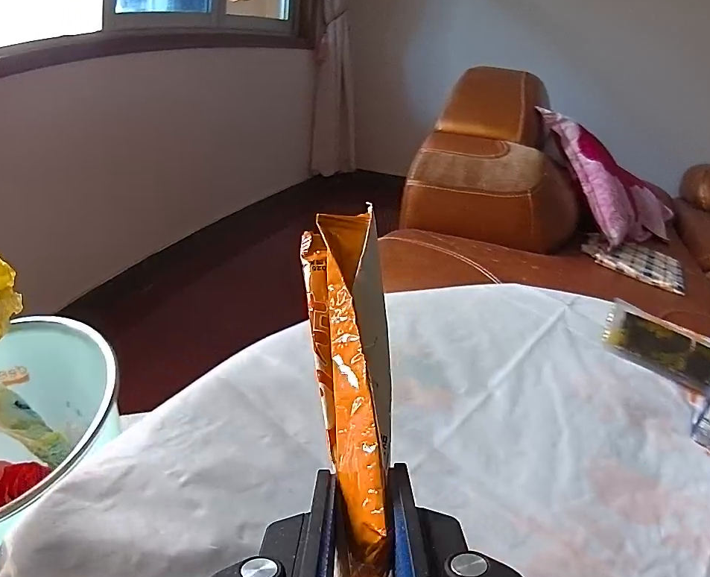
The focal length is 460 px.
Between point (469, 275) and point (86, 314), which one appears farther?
point (86, 314)

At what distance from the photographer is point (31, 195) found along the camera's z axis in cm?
107.9

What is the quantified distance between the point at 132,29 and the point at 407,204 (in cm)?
114.2

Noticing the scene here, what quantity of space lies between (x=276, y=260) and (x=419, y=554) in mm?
1914

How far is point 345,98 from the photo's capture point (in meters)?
2.449

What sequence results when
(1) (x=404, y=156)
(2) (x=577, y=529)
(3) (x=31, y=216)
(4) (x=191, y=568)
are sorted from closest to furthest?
(4) (x=191, y=568), (2) (x=577, y=529), (3) (x=31, y=216), (1) (x=404, y=156)

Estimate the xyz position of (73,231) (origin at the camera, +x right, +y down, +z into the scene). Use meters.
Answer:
(-0.887, -0.215, 1.265)

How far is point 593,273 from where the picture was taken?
1044 millimetres

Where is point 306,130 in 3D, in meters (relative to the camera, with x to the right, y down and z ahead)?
(-0.264, -0.882, 2.452)

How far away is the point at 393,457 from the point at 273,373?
89mm

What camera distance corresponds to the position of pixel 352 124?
2.574 meters

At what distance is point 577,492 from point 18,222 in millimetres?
1410

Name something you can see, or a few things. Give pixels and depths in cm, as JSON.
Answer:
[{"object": "brown leather sofa", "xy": [496, 176], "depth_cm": 112.1}, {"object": "white tablecloth", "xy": [548, 474], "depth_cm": 21.8}, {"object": "dark flat packet", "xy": [660, 340], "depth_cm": 31.0}, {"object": "orange snack wrapper", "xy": [351, 385], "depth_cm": 12.2}]

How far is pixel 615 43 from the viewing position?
1950mm

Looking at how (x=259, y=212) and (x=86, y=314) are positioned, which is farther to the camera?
(x=259, y=212)

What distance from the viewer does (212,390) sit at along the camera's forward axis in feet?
0.813

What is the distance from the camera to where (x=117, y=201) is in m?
1.416

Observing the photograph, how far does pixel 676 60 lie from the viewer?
1823 millimetres
